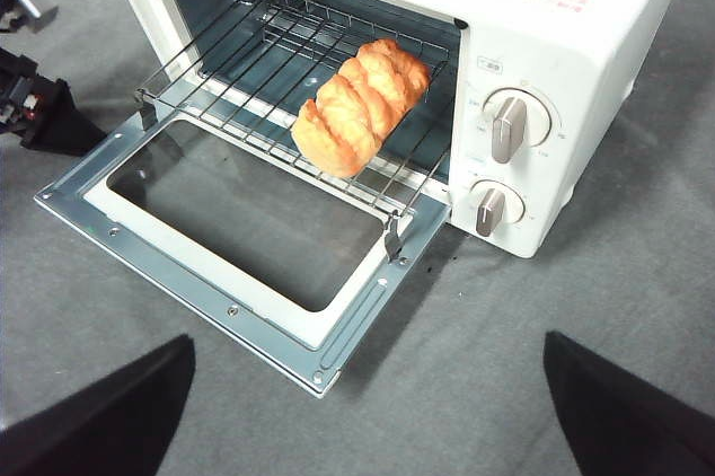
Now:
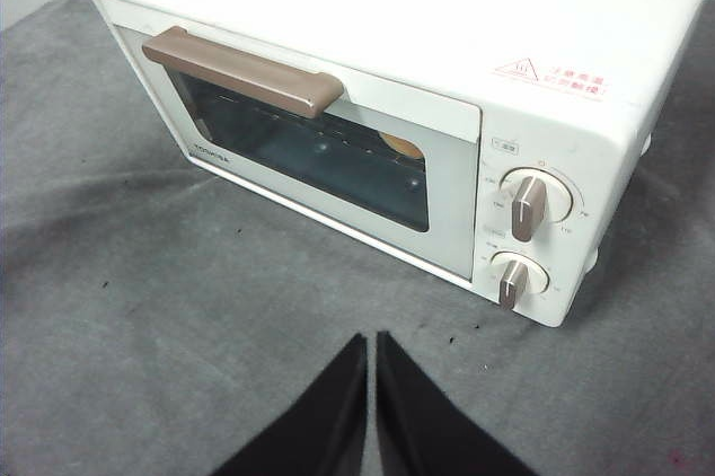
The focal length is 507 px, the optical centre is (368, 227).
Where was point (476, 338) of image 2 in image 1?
[452, 269]
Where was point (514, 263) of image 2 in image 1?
[493, 191]
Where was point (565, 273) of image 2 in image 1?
[540, 201]
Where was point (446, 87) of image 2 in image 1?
[435, 2]
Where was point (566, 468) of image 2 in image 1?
[529, 386]
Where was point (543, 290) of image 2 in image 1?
[518, 219]
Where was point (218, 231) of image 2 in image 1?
[205, 161]
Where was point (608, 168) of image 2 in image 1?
[586, 86]
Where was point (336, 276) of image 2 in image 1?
[321, 208]
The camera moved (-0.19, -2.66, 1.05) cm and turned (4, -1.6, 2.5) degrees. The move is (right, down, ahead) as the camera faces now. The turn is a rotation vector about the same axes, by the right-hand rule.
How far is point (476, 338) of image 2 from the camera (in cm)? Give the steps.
Match in image 1: (452, 269)
Lens distortion: small
With the camera's turn undone = (452, 269) rotated by (-4, 1.6, -2.5) degrees = (470, 301)
Parallax in y = 301 - 338 = -37 px
Pixels from centre = 301 - 227 = 74 px
Depth = (focal length · move down - pixels from centre · move ahead) / parallax = (507 · (-2.66) - 74 · 1.05) / (-37) = (-1348.62 - 77.7) / (-37) = -1426.32 / (-37) = 38.5 cm
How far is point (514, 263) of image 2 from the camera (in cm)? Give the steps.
Match in image 1: (493, 191)
Lens distortion: small
With the camera's turn undone = (493, 191) rotated by (-4, 1.6, -2.5) degrees = (507, 221)
Parallax in y = 221 - 263 = -42 px
Pixels from centre = 221 - 227 = -6 px
Depth = (focal length · move down - pixels from centre · move ahead) / parallax = (507 · (-2.66) - (-6) · 1.05) / (-42) = (-1348.62 - (-6.3)) / (-42) = -1342.32 / (-42) = 32.0 cm
